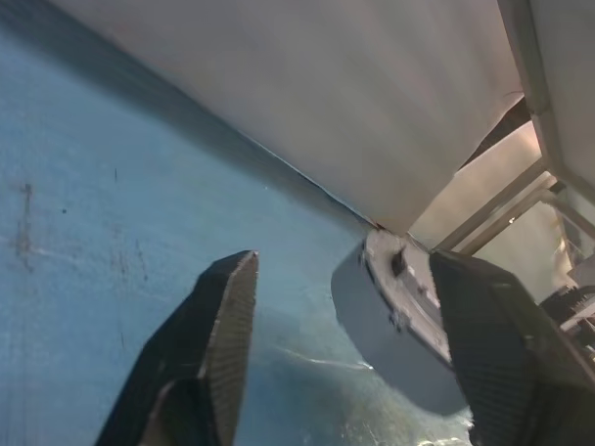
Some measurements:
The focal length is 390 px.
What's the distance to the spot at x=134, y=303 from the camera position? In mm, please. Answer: 193 millimeters
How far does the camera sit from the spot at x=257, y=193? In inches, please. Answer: 18.1 inches
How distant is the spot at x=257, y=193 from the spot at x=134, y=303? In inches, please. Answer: 11.0 inches
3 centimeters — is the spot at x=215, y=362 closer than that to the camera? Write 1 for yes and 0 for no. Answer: 0
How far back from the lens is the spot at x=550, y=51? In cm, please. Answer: 59.2 centimeters
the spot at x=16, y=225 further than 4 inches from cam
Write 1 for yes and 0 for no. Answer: 1
